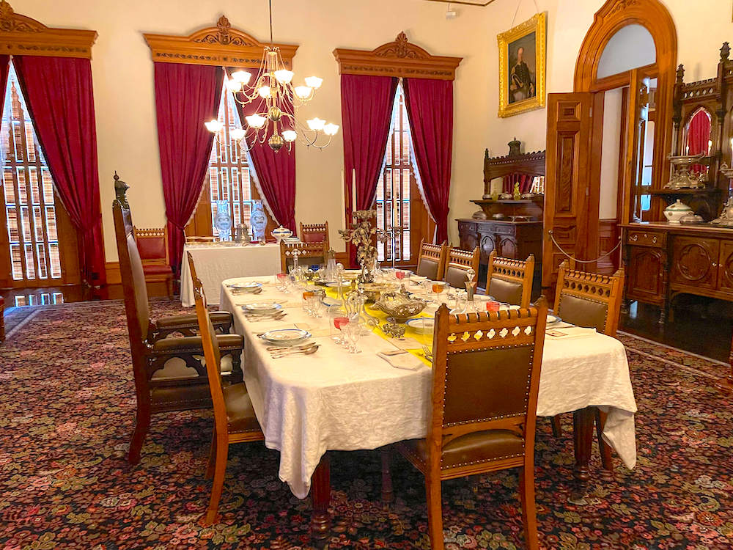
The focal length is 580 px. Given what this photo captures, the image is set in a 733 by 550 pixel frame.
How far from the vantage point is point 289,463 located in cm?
207

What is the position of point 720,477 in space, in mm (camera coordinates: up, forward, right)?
(-965, 2744, 1688)

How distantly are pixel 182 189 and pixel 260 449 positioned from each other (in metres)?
5.90

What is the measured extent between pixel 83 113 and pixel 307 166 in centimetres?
310

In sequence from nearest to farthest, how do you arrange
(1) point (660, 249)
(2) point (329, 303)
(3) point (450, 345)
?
(3) point (450, 345) → (2) point (329, 303) → (1) point (660, 249)

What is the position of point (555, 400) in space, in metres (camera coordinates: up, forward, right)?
(-0.50, 2.33, 0.77)

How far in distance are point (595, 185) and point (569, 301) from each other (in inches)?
193

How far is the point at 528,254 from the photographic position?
7.88 meters

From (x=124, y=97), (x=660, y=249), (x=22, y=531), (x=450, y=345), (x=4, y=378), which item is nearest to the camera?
(x=450, y=345)

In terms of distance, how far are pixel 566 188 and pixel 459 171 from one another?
116 inches

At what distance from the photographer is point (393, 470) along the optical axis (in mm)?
2828

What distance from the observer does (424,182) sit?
9.27 meters

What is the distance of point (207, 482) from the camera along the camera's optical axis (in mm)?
2752

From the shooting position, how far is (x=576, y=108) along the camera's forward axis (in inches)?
261

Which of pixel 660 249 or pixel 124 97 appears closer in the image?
pixel 660 249

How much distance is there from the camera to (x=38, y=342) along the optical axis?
5320 mm

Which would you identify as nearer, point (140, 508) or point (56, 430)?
point (140, 508)

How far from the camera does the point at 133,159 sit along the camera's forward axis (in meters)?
8.02

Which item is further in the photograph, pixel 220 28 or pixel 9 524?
pixel 220 28

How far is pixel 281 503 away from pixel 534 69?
23.7 ft

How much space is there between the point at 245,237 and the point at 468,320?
5345 millimetres

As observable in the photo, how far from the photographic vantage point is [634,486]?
2.66 m

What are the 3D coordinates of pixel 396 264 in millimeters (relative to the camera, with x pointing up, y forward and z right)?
(177, 9586, 494)
